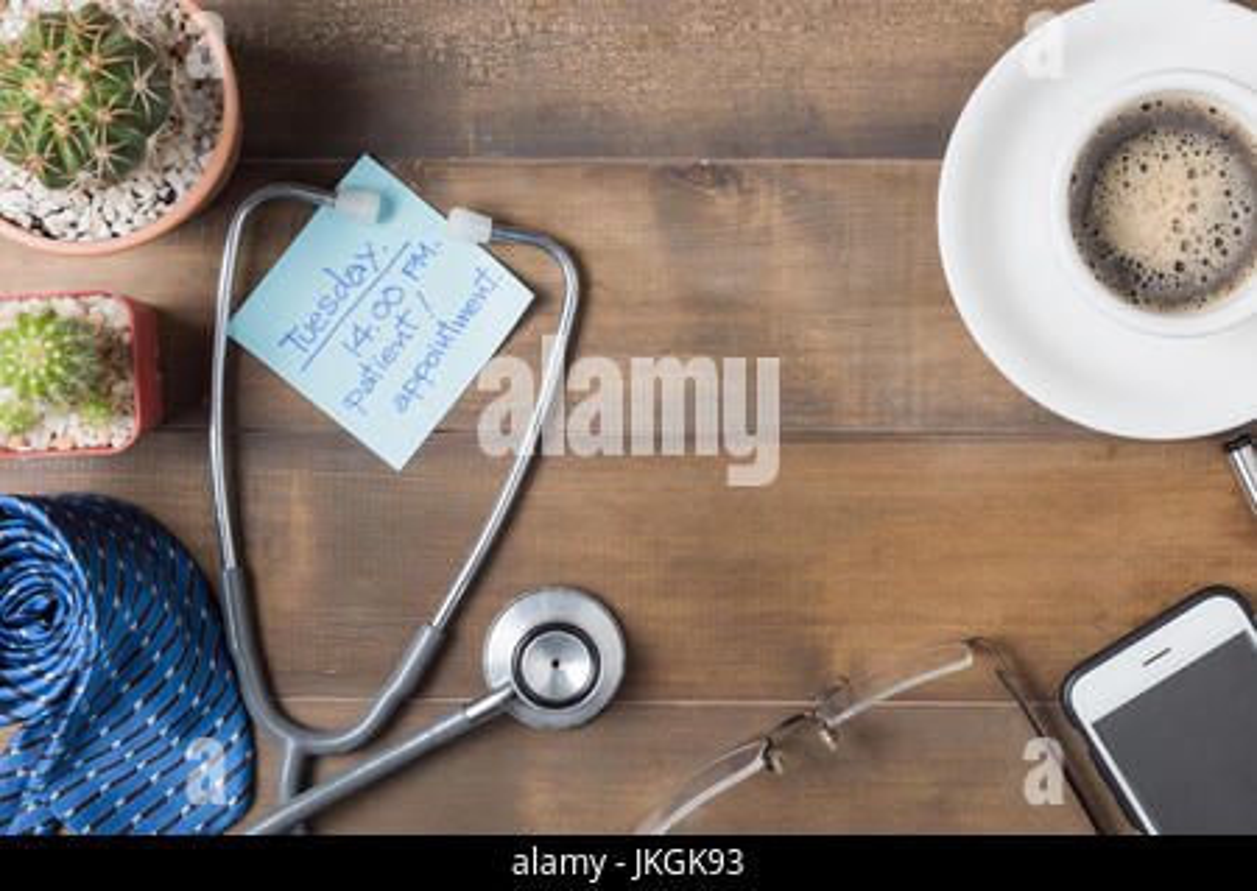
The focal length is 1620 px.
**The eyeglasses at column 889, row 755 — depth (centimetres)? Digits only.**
55.8

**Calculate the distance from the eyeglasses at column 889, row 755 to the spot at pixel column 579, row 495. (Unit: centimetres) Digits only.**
14.0

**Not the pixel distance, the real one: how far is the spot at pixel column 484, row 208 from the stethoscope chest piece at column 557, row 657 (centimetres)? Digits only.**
15.6

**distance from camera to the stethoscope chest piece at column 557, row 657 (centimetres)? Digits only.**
55.2

